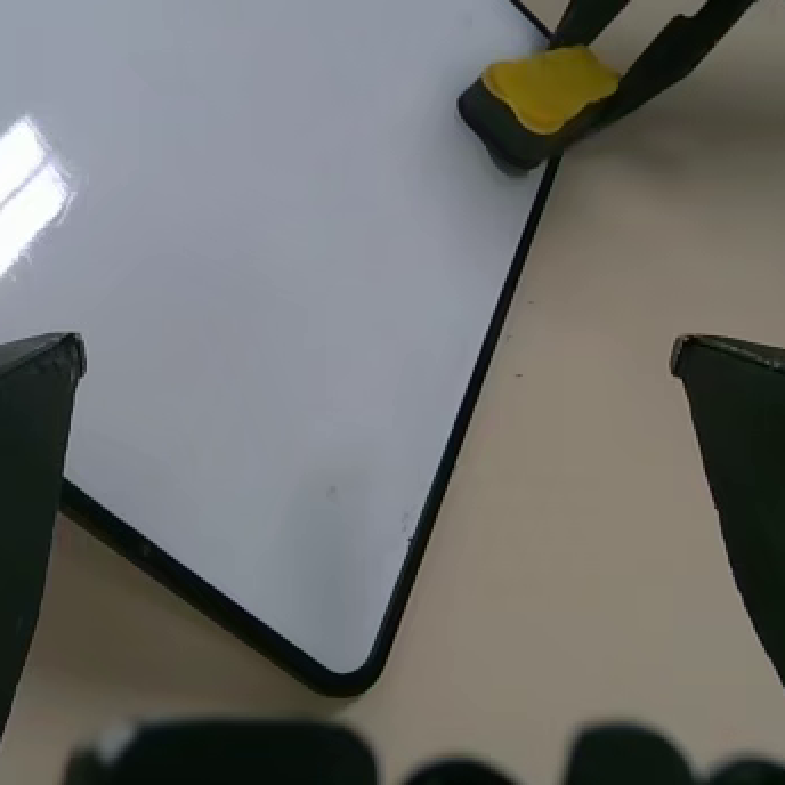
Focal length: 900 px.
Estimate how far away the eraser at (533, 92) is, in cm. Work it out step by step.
Actual size ≈ 3.6 cm
Endpoints: (503, 63), (576, 135)
Size in pixels = √((576 - 503)² + (135 - 63)²) = 103 px
Distance from the camera = focal length × actual size / size in pixels = 900 × 3.6 / 103 = 31.5 cm
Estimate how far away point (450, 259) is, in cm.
27.9
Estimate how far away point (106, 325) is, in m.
0.205
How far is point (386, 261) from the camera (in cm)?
26.4
